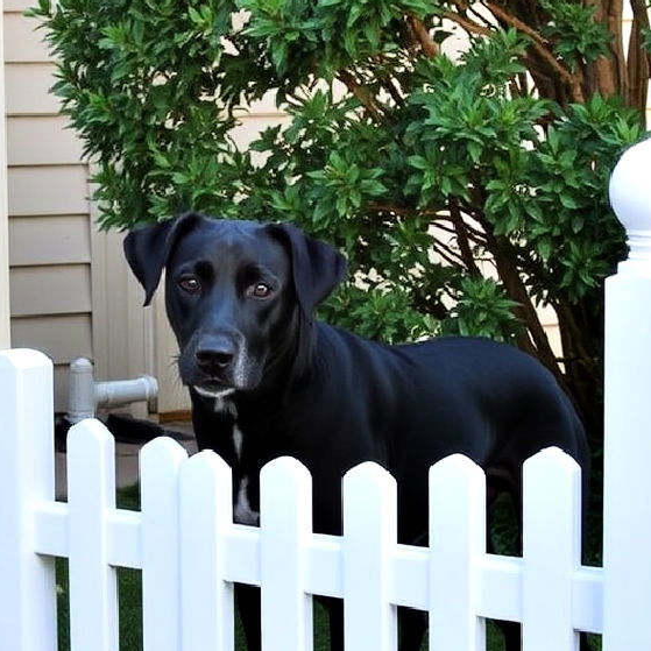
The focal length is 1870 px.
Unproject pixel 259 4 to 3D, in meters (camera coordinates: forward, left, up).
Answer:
(5.60, 0.20, 0.95)

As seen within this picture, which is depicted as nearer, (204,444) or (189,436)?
(204,444)

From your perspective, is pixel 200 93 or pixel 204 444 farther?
pixel 200 93

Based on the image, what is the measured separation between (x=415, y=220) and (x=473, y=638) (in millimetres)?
2779

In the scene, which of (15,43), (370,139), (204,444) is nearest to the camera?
(204,444)

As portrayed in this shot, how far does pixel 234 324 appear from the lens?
4.16 metres

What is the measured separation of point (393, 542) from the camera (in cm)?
340

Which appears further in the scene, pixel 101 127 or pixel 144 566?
pixel 101 127

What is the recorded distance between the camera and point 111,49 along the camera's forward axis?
6.02 metres

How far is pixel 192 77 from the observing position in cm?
594

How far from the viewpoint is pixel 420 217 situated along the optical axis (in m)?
5.98

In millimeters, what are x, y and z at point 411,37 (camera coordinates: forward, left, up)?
(6027, -275, 916)

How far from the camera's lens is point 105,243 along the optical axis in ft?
26.1

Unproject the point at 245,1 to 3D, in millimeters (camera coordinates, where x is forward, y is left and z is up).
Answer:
(5661, 241, 969)

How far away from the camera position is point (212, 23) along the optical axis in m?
5.78

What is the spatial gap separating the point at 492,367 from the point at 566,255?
106cm

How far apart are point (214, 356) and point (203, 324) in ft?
0.33

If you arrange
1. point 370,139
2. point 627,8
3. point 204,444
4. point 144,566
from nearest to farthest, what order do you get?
point 144,566
point 204,444
point 370,139
point 627,8

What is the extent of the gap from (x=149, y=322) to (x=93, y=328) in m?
0.30

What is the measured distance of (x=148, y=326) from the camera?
322 inches

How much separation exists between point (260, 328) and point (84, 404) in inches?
134

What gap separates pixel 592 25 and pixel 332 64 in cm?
97

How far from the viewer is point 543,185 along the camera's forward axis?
224 inches
